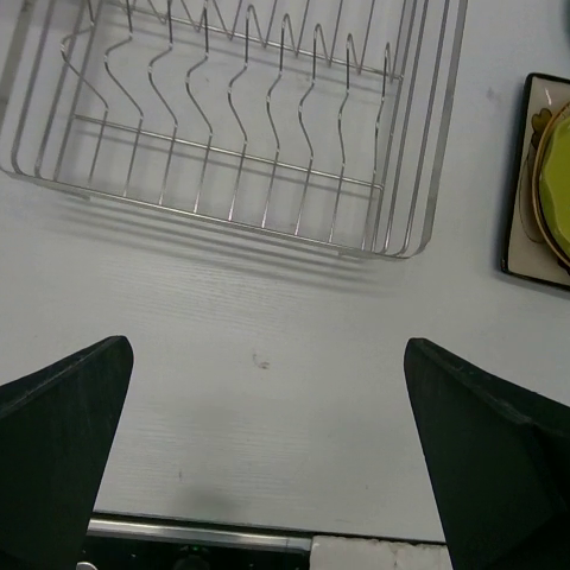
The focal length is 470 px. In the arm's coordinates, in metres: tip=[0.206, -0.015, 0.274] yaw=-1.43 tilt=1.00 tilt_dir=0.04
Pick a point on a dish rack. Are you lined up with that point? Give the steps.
Dish rack: pixel (272, 119)
Spot straight below the gripper: (233, 344)
Error right in the image ~ 0.033 m
Error up in the image ~ 0.209 m
Image right, in the arm's axes = (cos(yaw), sin(yaw)) = (cos(-1.43), sin(-1.43)) = (0.140, -0.990)
Image up, in the arm's axes = (-sin(yaw), cos(yaw)) = (0.990, 0.140)
Move = error right * image right + error up * image up = 0.033 * (0.140, -0.990) + 0.209 * (0.990, 0.140) = (0.212, -0.003) m
Target = tip + move = (0.206, -0.015) + (0.212, -0.003) = (0.418, -0.018) m
Length of the move = sqrt(0.212**2 + (-0.003)**2) = 0.212 m
Lined up (within 0.02 m)? 0.212 >= 0.02, so no
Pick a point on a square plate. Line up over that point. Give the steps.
Square plate: pixel (529, 260)
Spot straight below the gripper: (233, 344)
Error right in the image ~ 0.274 m
Error up in the image ~ 0.078 m
Image right, in the arm's axes = (cos(yaw), sin(yaw)) = (cos(-1.43), sin(-1.43)) = (0.140, -0.990)
Image up, in the arm's axes = (-sin(yaw), cos(yaw)) = (0.990, 0.140)
Move = error right * image right + error up * image up = 0.274 * (0.140, -0.990) + 0.078 * (0.990, 0.140) = (0.116, -0.260) m
Target = tip + move = (0.206, -0.015) + (0.116, -0.260) = (0.322, -0.275) m
Length of the move = sqrt(0.116**2 + (-0.260)**2) = 0.285 m
Lined up to begin with (within 0.02 m)? 0.285 >= 0.02, so no
